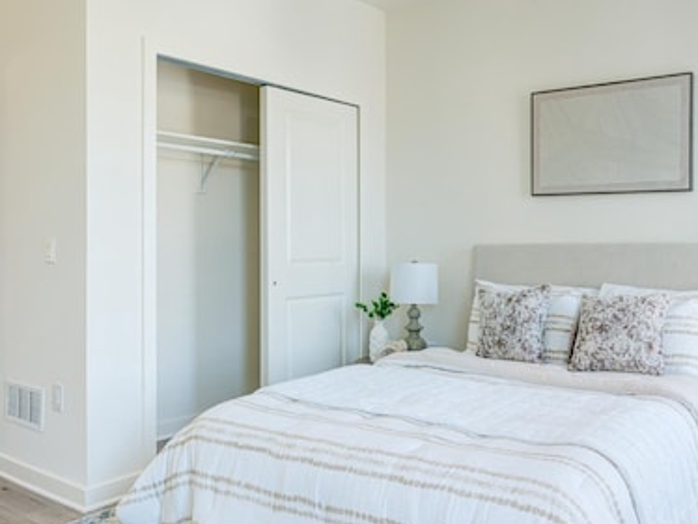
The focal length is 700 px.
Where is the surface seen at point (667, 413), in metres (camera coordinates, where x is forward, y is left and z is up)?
(2.42, -1.14, -0.54)

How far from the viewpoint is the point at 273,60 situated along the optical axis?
403 centimetres

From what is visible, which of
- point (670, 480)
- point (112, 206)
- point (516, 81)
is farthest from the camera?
point (516, 81)

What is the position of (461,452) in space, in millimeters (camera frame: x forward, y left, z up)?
(2018, -330, -552)

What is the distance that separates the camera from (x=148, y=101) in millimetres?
3420

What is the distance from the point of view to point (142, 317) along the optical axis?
134 inches

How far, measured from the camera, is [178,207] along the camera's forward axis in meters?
4.28

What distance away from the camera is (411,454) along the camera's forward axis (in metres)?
2.04

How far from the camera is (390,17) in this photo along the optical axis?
15.6 ft

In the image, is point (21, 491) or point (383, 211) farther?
point (383, 211)

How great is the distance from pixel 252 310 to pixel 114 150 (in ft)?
5.64

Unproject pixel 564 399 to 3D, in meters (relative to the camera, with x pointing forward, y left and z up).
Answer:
(2.58, -0.81, -0.52)

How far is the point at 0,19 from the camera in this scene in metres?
3.71

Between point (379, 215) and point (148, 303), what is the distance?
1837 millimetres

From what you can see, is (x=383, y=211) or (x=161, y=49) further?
(x=383, y=211)

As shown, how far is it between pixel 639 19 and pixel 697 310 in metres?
1.63

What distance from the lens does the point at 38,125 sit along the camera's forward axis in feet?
11.4

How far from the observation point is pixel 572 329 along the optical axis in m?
3.35

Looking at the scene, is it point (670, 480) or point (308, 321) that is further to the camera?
point (308, 321)

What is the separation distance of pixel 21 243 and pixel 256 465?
199cm

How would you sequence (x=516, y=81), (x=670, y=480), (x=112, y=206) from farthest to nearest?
(x=516, y=81), (x=112, y=206), (x=670, y=480)

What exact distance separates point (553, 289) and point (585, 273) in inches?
10.1

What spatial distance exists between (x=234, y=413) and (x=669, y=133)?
258 cm
